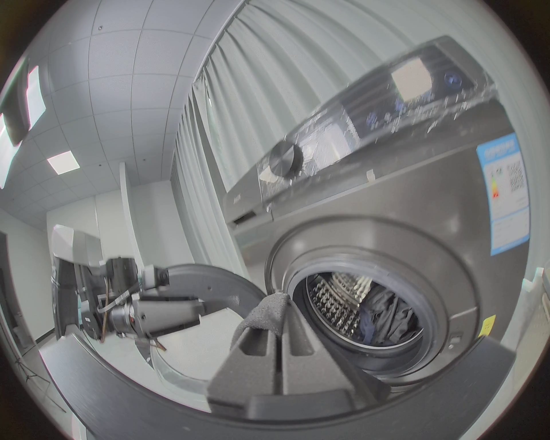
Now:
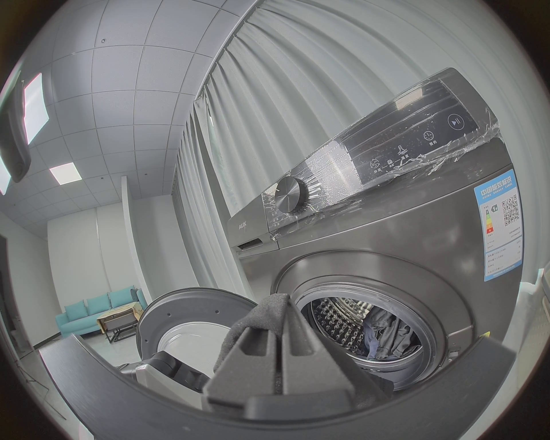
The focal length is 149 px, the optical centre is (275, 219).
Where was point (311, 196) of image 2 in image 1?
[306, 159]
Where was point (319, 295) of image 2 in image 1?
[315, 270]
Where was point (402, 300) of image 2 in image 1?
[403, 273]
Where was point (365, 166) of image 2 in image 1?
[362, 123]
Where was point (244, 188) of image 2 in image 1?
[243, 170]
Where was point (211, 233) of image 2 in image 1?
[209, 216]
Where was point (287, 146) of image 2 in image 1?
[287, 127]
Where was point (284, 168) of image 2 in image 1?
hidden
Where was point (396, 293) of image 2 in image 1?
[397, 266]
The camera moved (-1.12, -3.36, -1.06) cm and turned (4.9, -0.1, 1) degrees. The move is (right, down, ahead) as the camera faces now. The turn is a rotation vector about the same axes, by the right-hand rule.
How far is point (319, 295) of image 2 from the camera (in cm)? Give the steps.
Same point in image 1: (315, 270)
Lens distortion: too large to triangulate
Depth by eye ≈ 25.2 cm
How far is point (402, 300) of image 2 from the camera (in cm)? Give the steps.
Same point in image 1: (403, 273)
Lens distortion: too large to triangulate
Depth by eye ≈ 15.3 cm
